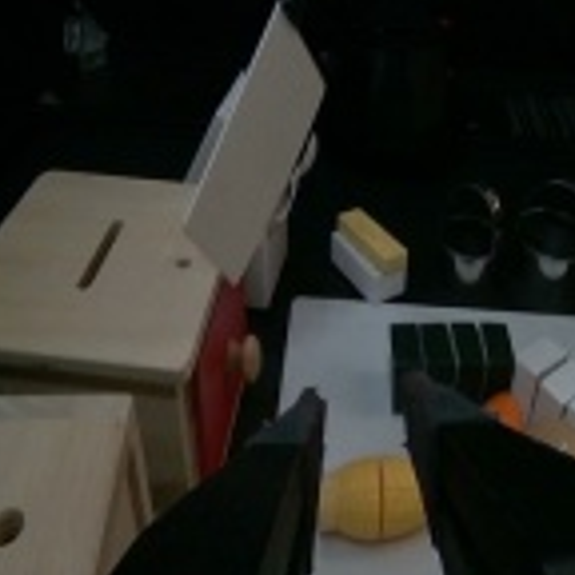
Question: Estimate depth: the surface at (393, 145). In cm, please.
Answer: 66.2

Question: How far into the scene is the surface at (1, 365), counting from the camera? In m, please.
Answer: 0.364

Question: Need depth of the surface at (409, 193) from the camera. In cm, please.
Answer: 64.6

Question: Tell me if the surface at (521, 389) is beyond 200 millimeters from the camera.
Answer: yes

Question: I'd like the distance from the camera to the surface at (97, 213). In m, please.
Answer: 0.441

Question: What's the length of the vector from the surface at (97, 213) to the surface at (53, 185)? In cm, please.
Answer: 4.6

